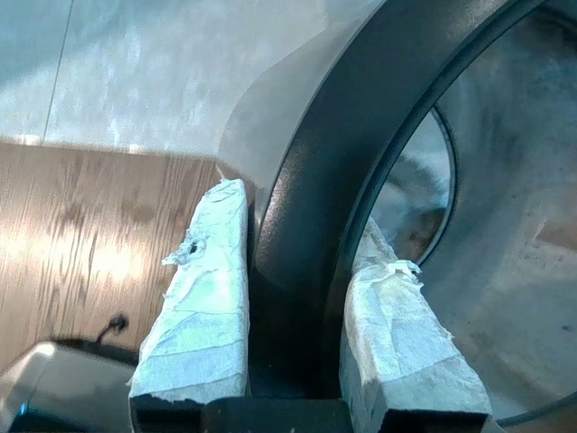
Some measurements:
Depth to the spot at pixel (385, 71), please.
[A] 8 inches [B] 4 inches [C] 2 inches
B
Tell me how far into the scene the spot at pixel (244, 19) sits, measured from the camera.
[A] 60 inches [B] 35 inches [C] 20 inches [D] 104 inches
B
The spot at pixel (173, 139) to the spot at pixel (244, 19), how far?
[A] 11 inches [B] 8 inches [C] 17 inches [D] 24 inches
A
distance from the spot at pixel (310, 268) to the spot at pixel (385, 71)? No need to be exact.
2 inches
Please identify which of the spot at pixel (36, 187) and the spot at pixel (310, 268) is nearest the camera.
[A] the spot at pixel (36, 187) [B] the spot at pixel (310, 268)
B
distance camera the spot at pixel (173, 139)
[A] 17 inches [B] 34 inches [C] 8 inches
B
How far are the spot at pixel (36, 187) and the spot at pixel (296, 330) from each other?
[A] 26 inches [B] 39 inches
B
